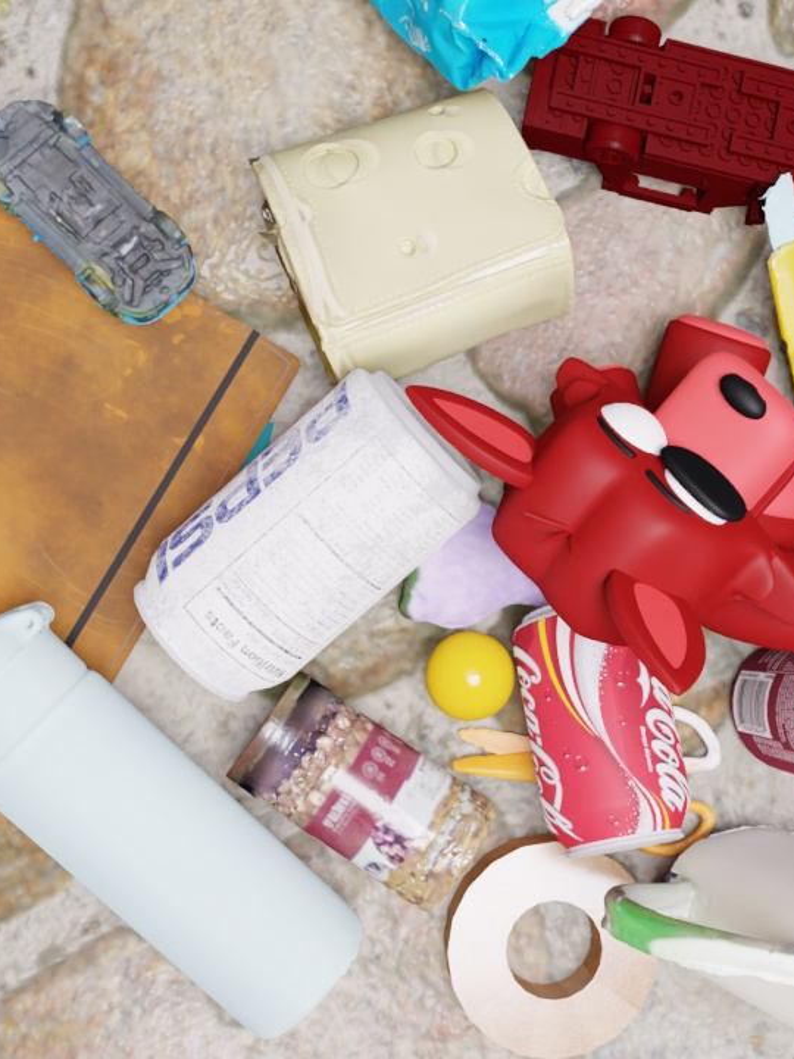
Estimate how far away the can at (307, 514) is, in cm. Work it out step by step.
Edge pixels: (171, 658), (432, 428)
Physical size ~ 14.5 cm
Size in pixels = sqrt((432 - 171)**2 + (658 - 428)**2) = 348 px
Focal length ~ 1350 px
Distance from the camera = focal length * physical size / size in pixels = 1350 * 14.5 / 348 = 56.2 cm
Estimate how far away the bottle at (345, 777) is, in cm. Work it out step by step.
Edge pixels: (262, 724), (471, 866)
Physical size ~ 11.0 cm
Size in pixels = sqrt((471 - 262)**2 + (866 - 724)**2) = 253 px
Distance from the camera = focal length * physical size / size in pixels = 1350 * 11.0 / 253 = 58.7 cm
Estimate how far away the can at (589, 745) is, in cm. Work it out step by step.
Edge pixels: (545, 607), (596, 855)
Physical size ~ 11.0 cm
Size in pixels = sqrt((596 - 545)**2 + (855 - 607)**2) = 253 px
Distance from the camera = focal length * physical size / size in pixels = 1350 * 11.0 / 253 = 58.7 cm
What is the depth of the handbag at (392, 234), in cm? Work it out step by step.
Edge pixels: (293, 285), (548, 187)
Physical size ~ 12.1 cm
Size in pixels = sqrt((548 - 293)**2 + (285 - 187)**2) = 273 px
Distance from the camera = focal length * physical size / size in pixels = 1350 * 12.1 / 273 = 59.8 cm
